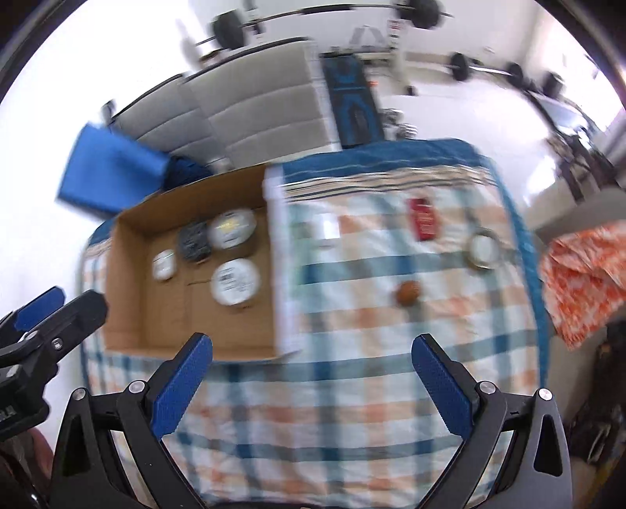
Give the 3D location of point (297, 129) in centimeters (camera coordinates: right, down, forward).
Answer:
(-4.4, -45.8, 72.1)

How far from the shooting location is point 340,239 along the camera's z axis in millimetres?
375

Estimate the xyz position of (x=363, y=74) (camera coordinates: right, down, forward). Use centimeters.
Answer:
(35.1, -127.6, 120.5)

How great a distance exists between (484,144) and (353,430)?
1.731m

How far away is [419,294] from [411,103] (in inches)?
64.24

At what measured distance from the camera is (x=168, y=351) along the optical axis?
33.1 cm

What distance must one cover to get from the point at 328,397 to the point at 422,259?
0.827 feet

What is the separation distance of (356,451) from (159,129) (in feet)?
3.692

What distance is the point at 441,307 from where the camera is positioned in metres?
0.321

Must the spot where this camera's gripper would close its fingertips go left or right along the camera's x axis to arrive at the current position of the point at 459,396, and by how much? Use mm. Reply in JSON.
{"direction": "right", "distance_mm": 50}

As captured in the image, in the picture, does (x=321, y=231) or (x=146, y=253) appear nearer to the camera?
(x=321, y=231)

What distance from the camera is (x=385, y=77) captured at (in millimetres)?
1422

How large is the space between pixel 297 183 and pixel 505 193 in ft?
1.263

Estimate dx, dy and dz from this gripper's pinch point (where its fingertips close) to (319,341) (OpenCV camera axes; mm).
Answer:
(11, 74, 214)

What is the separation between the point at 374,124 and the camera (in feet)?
3.823

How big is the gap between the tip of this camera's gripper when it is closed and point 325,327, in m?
0.225

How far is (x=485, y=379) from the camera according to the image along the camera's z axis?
27.3 cm

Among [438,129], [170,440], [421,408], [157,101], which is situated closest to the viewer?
[421,408]

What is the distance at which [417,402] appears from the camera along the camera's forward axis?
0.290 metres

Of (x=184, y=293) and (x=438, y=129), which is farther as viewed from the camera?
(x=438, y=129)

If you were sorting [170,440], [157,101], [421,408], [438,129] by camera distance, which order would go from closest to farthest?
[421,408] < [170,440] < [157,101] < [438,129]

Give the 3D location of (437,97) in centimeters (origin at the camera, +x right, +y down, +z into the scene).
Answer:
(94.9, -125.8, 129.3)

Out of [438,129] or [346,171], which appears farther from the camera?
[438,129]

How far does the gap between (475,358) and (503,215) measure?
0.245 m

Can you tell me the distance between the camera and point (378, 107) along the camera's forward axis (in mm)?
1161

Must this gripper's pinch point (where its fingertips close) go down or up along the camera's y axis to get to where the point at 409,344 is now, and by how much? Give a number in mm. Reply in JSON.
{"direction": "down", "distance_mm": 78}

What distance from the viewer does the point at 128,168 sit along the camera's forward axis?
64.9 centimetres
